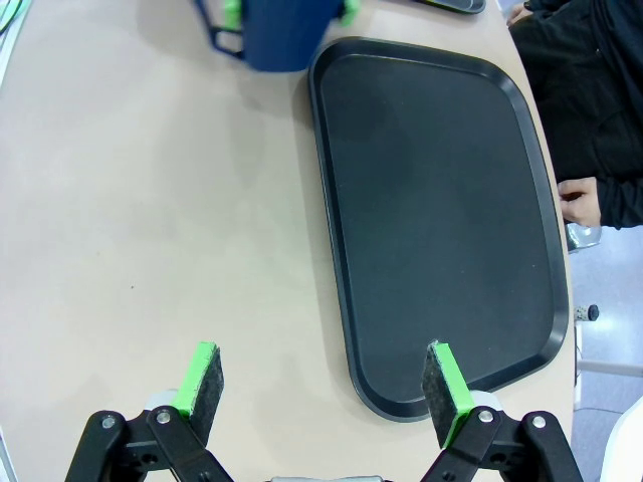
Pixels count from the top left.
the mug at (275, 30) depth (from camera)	199 mm
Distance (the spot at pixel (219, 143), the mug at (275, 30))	104 mm
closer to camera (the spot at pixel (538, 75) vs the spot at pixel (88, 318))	The spot at pixel (88, 318)
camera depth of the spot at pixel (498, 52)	377 mm
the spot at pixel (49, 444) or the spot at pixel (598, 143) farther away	The spot at pixel (598, 143)
